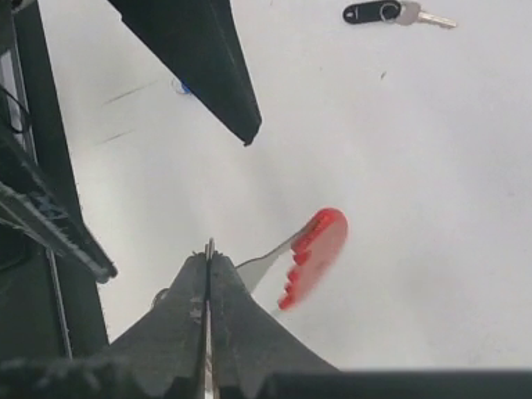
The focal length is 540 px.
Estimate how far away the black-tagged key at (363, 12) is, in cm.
44.7
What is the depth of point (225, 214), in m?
0.416
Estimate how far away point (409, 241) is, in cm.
37.5
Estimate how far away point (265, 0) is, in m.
0.498
